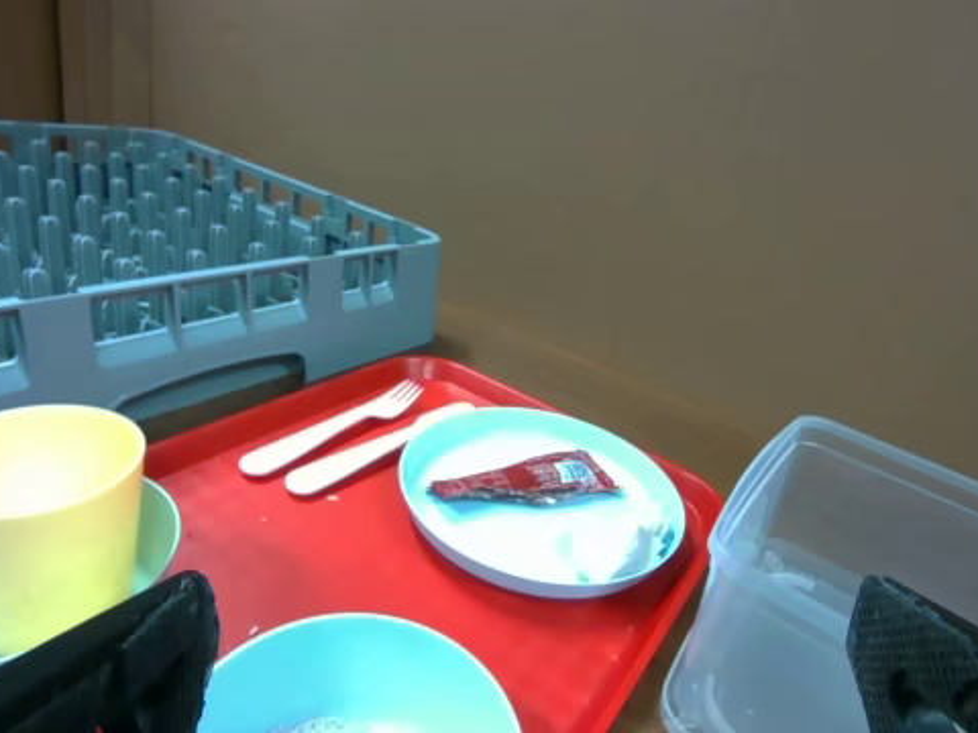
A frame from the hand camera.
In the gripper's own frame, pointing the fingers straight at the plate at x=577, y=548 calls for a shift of 2.4 centimetres right and 19.2 centimetres down.
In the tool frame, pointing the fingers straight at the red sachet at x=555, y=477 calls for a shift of 1.2 centimetres right and 18.0 centimetres down.
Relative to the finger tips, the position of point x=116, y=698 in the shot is lower.
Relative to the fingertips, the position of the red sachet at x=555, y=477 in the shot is higher.
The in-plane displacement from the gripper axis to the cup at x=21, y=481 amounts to 21.4 centimetres left and 8.6 centimetres down.
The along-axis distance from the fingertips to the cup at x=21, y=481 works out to 15.4 centimetres.
